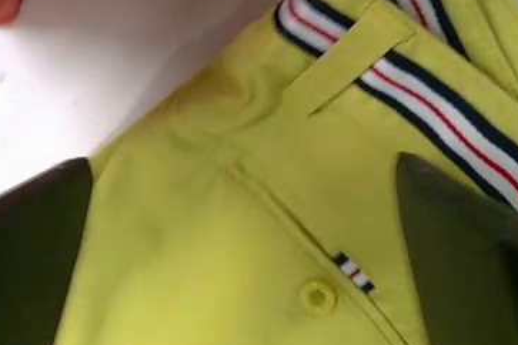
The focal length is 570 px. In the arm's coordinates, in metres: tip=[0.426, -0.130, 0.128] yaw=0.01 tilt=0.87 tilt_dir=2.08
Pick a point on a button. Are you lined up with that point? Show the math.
Button: at (317, 295)
Going straight down, the gripper lands at: (338, 125)
Gap right in the picture ≈ -0.013 m
Gap up in the picture ≈ -0.075 m
Picture right, in the arm's axes = (cos(yaw), sin(yaw)) = (cos(0.01), sin(0.01)) = (1.000, 0.010)
Picture up, in the arm's axes = (-sin(yaw), cos(yaw)) = (-0.010, 1.000)
Move = gap right · picture right + gap up · picture up = -0.013 · (1.000, 0.010) + (-0.075) · (-0.010, 1.000) = (-0.012, -0.075) m
New position = tip + move = (0.426, -0.130) + (-0.012, -0.075) = (0.414, -0.205) m
Length of the move = √((-0.012)² + (-0.075)²) = 0.076 m
Lined up (within 0.02 m)? 0.076 ≥ 0.02, so no
